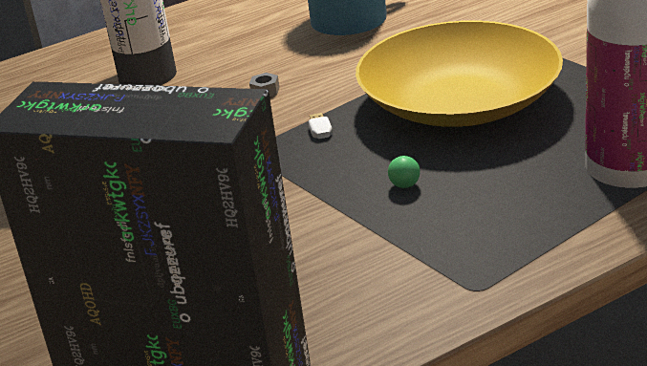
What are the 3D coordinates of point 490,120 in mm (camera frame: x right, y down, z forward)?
(142, -53, 963)

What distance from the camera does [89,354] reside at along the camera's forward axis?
2.332ft

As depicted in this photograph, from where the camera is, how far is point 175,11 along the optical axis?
50.71 inches

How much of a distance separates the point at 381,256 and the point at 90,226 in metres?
0.266

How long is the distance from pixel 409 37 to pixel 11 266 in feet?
1.422

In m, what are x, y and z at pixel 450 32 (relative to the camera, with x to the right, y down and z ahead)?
(0.122, -0.144, 1.089)

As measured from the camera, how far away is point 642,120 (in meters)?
0.853

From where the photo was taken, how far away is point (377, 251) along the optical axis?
0.851 m

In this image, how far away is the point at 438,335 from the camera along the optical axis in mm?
763

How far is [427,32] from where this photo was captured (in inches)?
42.83

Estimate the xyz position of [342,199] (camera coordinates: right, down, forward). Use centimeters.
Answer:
(1.5, 1.3, 91.7)

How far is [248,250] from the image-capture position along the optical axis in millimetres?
628

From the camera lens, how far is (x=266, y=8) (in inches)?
49.91

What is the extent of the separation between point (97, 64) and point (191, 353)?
1.897 feet

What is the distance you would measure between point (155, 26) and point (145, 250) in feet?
1.628

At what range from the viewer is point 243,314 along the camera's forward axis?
0.655m
